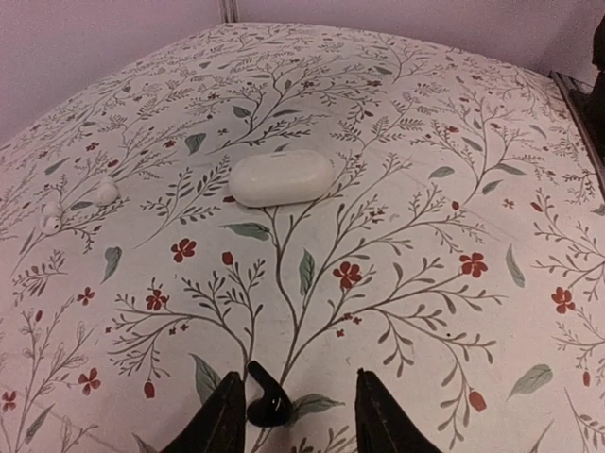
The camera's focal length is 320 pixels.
> What vertical direction in the picture is the white oval pebble-shaped case at (293,176) from the earbud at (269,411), up or down?
up
> Quick one: is the white oval pebble-shaped case at (293,176) closer to the lens than the earbud, or farther?
farther
> Which sideways direction should the gripper take to line up with the earbud?
left
